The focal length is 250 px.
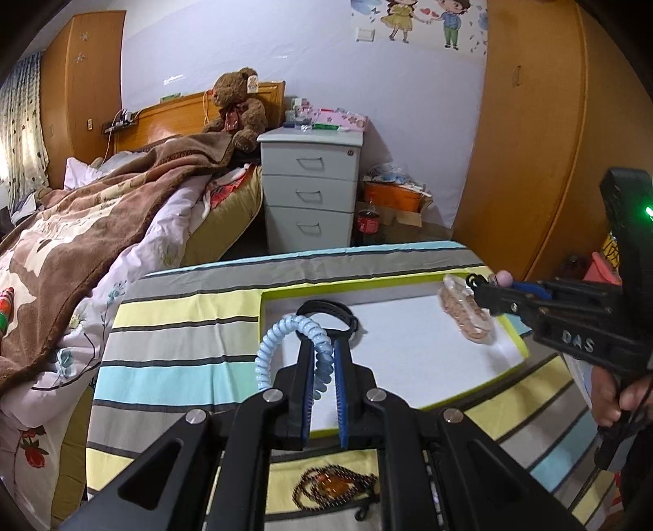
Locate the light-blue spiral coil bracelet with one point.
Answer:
[286, 347]

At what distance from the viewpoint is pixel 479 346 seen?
247mm

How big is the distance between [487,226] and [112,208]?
58.87 inches

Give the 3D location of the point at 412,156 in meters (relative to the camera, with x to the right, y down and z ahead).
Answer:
(0.488, -0.674, 1.181)

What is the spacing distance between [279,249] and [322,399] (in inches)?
39.73

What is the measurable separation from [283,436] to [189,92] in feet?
5.956

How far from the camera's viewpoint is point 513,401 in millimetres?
190

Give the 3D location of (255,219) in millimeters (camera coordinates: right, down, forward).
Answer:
(-309, -283, 1104)

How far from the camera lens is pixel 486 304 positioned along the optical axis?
16.0 cm

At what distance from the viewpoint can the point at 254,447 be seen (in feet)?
0.179

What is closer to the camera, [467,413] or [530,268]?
[467,413]

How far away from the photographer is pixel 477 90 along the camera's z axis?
851 millimetres

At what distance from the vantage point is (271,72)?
3.289ft

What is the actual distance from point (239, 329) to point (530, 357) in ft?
1.188

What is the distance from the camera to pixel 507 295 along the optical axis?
138 mm

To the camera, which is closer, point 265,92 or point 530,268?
point 530,268

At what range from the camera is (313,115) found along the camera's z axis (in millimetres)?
1002

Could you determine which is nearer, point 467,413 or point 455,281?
point 467,413
